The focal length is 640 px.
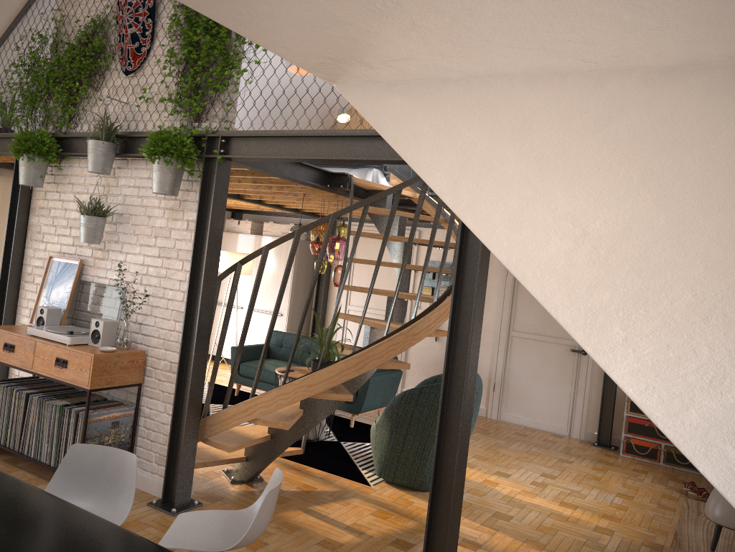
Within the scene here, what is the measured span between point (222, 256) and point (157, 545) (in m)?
6.55

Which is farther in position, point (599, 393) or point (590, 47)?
point (599, 393)

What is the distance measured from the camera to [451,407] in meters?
3.33

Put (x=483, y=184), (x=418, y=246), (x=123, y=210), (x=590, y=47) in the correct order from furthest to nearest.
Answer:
1. (x=418, y=246)
2. (x=123, y=210)
3. (x=483, y=184)
4. (x=590, y=47)

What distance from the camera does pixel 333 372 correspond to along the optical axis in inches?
164

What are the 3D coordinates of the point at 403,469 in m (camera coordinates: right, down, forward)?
(0.28, 1.75, 5.05)

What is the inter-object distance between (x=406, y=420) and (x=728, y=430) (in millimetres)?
4012

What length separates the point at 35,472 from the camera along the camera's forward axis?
15.0 ft

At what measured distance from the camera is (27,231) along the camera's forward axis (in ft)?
17.8

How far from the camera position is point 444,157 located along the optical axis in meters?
1.44

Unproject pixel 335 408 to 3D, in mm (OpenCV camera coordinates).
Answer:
(-234, 1166, 4651)

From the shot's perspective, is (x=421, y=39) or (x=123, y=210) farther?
(x=123, y=210)

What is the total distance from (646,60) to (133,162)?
4293 millimetres

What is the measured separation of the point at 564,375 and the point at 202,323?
4.98 m

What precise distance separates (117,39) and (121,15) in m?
0.20

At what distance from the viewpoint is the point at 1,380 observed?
481 centimetres

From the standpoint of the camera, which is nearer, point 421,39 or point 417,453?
point 421,39

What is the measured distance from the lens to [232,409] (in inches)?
168

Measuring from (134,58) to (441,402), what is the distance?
11.3 ft

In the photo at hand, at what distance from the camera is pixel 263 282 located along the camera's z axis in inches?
370

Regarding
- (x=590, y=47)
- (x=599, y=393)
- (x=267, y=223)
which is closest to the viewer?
(x=590, y=47)

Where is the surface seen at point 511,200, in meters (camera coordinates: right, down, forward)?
(0.31, -0.10, 1.36)

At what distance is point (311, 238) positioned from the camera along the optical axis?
662 centimetres
